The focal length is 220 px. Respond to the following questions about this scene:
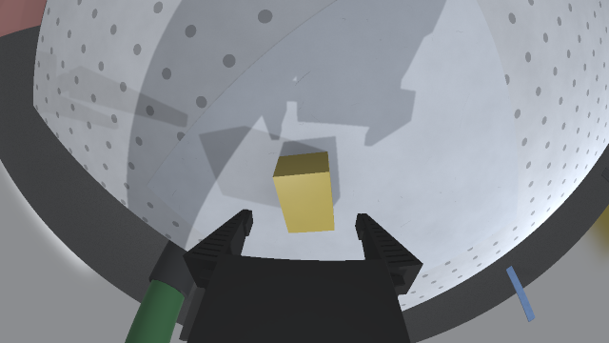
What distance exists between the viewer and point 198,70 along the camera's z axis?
0.466ft

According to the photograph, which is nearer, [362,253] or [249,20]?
[249,20]

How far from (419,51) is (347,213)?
0.516ft

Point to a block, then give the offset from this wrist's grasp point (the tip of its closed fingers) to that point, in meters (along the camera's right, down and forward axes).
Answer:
(304, 191), offset (0.000, -0.014, 0.027)

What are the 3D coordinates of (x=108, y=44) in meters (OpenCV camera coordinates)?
(-0.183, -0.118, 0.121)

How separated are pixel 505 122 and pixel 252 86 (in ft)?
0.753

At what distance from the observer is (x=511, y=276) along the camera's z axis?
1394 millimetres

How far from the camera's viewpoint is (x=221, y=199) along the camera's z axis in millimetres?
210

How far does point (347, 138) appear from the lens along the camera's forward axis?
168mm

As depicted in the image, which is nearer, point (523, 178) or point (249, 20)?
point (249, 20)

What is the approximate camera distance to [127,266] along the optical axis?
179.8 cm

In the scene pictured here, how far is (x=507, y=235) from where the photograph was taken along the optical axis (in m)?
0.232

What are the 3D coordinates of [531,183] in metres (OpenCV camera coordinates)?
(0.297, 0.016, 0.178)

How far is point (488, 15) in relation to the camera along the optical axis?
0.320 feet

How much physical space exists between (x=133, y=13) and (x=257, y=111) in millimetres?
146

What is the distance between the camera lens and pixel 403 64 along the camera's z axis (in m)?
0.132

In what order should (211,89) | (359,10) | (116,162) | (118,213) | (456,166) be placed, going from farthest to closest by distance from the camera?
(118,213)
(116,162)
(456,166)
(211,89)
(359,10)

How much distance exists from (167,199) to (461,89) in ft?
1.014
